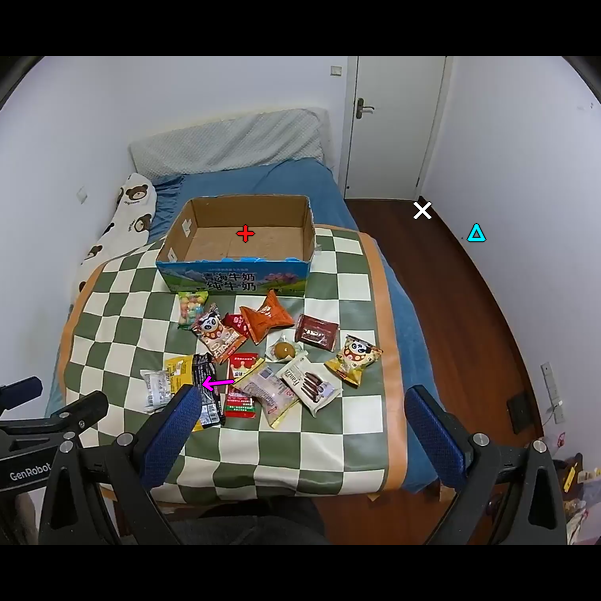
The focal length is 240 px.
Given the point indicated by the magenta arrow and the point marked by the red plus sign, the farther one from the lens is the point marked by the red plus sign.
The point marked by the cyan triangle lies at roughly 152 centimetres from the camera.
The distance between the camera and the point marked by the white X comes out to 213 centimetres.
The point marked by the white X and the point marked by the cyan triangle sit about 73 centimetres from each other.
